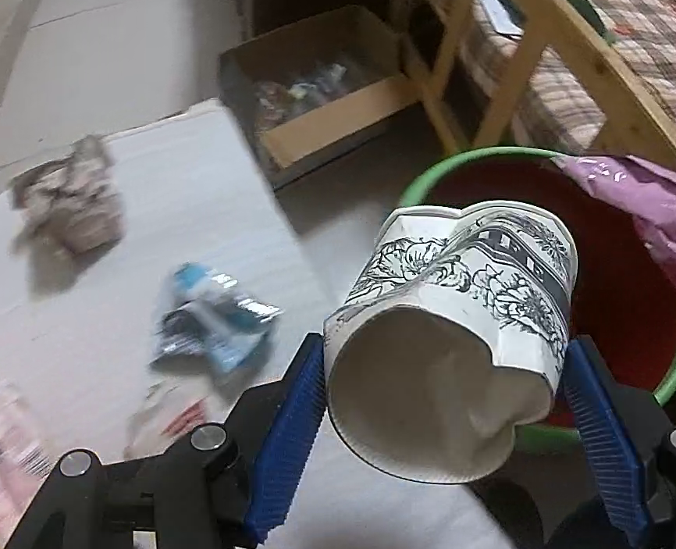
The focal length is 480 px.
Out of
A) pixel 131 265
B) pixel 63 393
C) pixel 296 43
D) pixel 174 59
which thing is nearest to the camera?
pixel 63 393

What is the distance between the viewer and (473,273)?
0.103m

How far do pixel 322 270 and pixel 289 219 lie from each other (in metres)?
0.122

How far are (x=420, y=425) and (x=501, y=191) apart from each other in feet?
1.054

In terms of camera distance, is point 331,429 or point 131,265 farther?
point 131,265

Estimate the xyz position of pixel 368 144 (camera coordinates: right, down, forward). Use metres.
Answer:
(0.058, -0.266, 0.968)

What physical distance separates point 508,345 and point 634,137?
36.5cm

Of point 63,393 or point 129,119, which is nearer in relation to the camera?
point 63,393

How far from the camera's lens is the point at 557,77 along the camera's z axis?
50.2 centimetres

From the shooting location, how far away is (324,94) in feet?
2.746

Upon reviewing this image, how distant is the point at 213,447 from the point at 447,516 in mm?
232

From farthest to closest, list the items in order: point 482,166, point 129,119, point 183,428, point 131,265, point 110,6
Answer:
point 110,6, point 129,119, point 482,166, point 131,265, point 183,428

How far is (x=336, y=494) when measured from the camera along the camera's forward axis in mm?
268

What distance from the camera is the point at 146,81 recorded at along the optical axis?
1.041 m

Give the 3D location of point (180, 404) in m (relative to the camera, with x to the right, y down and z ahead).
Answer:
(-0.086, 0.069, 0.242)

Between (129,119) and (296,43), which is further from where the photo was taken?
(129,119)

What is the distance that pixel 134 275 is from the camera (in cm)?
32.6

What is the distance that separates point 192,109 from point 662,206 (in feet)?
1.226

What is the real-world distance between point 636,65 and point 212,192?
2.016 ft

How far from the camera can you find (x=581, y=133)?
45.7 centimetres

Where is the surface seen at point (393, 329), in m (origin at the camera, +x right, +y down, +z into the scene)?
(0.012, 0.012, 0.104)

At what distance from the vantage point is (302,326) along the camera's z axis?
1.037 ft

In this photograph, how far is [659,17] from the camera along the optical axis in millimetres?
652
